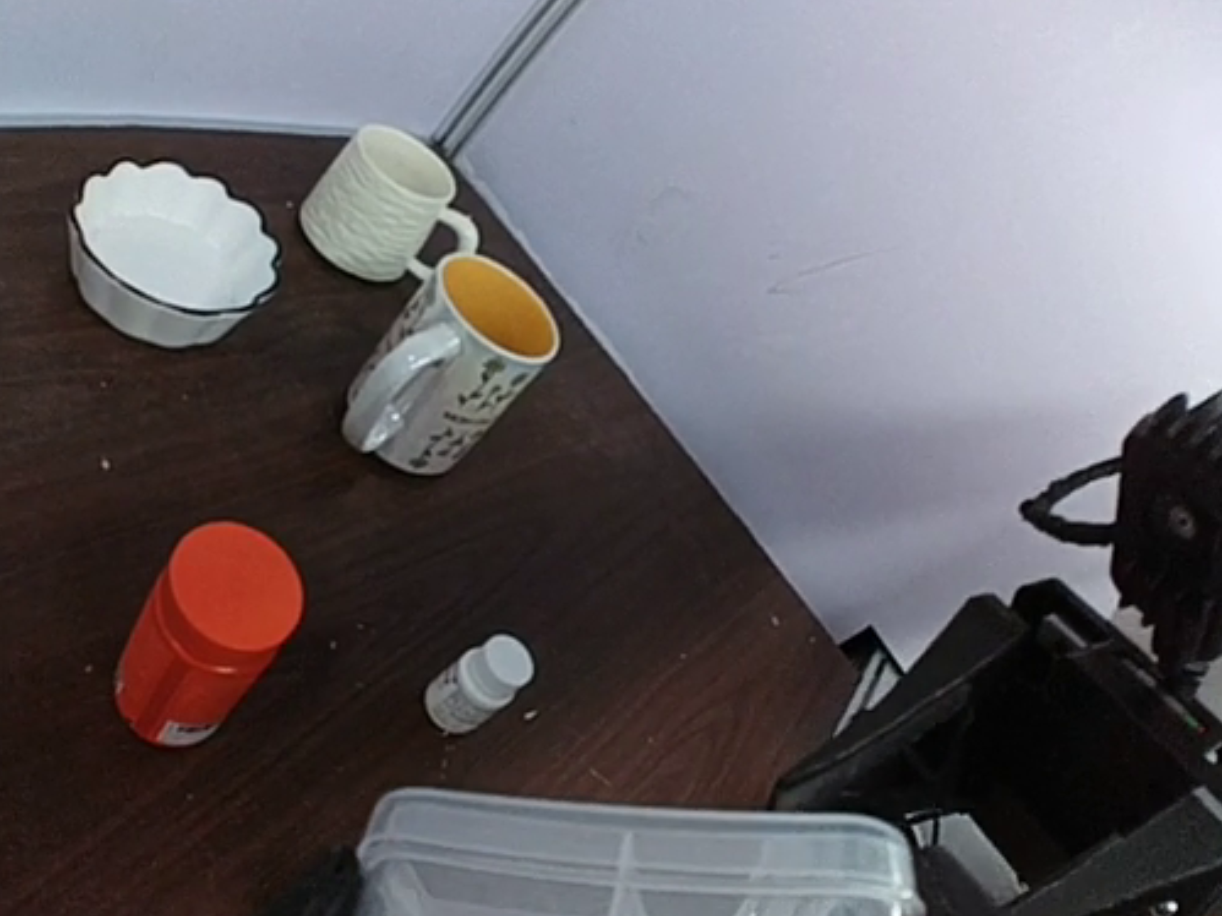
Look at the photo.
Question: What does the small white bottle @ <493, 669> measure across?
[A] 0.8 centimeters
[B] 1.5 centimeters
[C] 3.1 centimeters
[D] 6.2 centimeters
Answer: [C] 3.1 centimeters

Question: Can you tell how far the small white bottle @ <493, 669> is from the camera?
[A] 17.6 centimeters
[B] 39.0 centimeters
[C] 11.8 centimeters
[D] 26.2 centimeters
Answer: [B] 39.0 centimeters

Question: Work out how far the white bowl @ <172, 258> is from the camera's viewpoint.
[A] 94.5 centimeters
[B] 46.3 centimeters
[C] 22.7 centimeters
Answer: [B] 46.3 centimeters

